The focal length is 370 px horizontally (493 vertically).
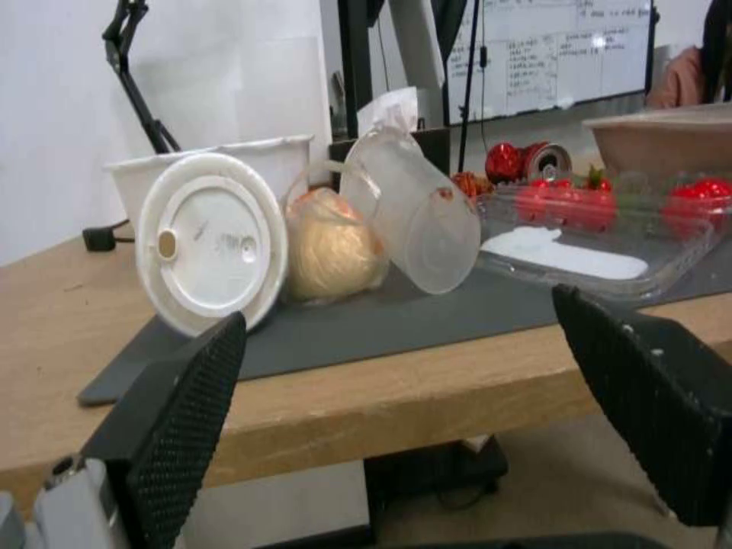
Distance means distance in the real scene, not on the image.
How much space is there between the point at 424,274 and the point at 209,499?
0.909m

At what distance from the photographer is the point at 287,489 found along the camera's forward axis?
37.53 inches

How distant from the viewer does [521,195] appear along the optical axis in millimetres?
363

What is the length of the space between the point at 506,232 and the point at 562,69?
2.759 meters

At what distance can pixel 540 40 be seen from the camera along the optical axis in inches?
98.27

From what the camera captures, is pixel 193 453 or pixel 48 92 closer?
pixel 193 453

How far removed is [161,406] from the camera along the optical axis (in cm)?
7.6

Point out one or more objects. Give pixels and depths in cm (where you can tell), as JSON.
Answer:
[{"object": "white lidded cup", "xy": [210, 240], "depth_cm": 22.0}, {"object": "clear plastic cup", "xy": [415, 210]}, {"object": "wrapped bun", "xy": [331, 248], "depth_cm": 26.2}]

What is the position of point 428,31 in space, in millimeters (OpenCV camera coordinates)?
(204, -614, 1207)

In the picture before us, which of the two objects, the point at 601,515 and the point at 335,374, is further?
the point at 601,515

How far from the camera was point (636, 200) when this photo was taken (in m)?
0.300

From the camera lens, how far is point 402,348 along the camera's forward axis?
205mm

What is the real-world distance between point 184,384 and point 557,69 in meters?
3.037

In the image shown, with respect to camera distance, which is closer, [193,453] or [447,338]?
[193,453]

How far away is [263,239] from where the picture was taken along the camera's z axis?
231 millimetres

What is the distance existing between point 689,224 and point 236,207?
30.3 cm

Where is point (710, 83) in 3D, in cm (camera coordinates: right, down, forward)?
(155.2, -67.8, 166.7)

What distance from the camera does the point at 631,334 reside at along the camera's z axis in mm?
85
